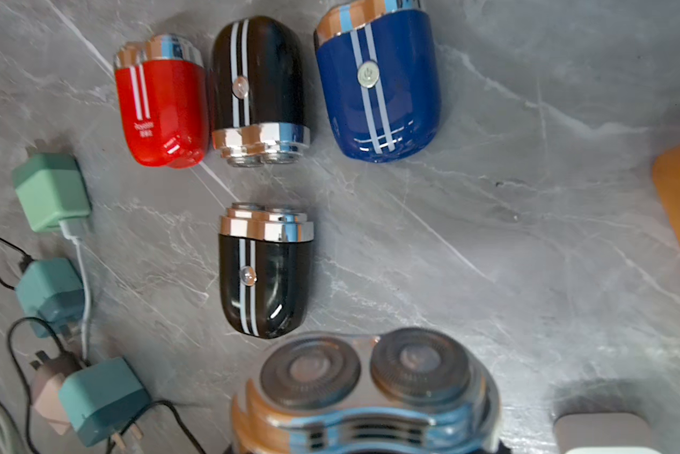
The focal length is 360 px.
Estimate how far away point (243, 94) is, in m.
0.19
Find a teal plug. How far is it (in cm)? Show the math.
Pixel: (103, 395)
Opposite edges: (87, 367), (121, 430)
Size in pixels = √((121 - 87)² + (430 - 367)²) = 72 px
Actual size ≈ 4.9 cm
Distance = focal length · actual size / size in pixels = 360 · 4.9 / 72 = 24.5 cm
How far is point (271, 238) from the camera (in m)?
0.19
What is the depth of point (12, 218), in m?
0.32
